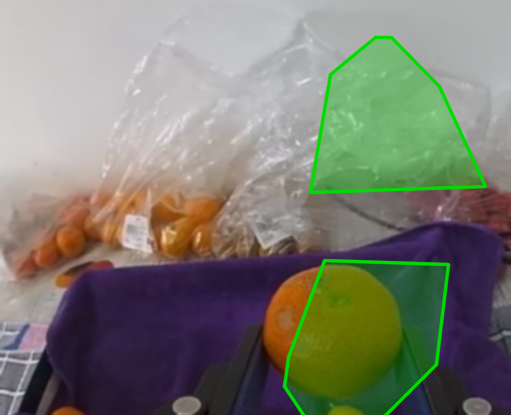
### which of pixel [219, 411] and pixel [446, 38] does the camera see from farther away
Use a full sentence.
Between pixel [219, 411] and pixel [446, 38], the more distant from the lens is pixel [446, 38].

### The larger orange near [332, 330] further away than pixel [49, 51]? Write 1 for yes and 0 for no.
0

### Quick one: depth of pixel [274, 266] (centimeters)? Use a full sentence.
The z-distance from the camera to pixel [274, 266] is 30.1 centimetres.

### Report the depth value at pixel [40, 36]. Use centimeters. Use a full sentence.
Relative to the camera, pixel [40, 36] sits at a depth of 40.6 centimetres.

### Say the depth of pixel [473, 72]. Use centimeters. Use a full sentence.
Measured from the camera, pixel [473, 72] is 34.4 centimetres away.

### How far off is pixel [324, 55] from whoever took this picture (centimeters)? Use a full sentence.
The camera depth at pixel [324, 55] is 34.2 centimetres.

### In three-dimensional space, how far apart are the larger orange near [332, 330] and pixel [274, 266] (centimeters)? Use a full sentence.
The real-world distance between the larger orange near [332, 330] and pixel [274, 266] is approximately 20.8 centimetres.

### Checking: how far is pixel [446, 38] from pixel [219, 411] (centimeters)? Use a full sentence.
The distance separating pixel [446, 38] and pixel [219, 411] is roughly 40.0 centimetres.

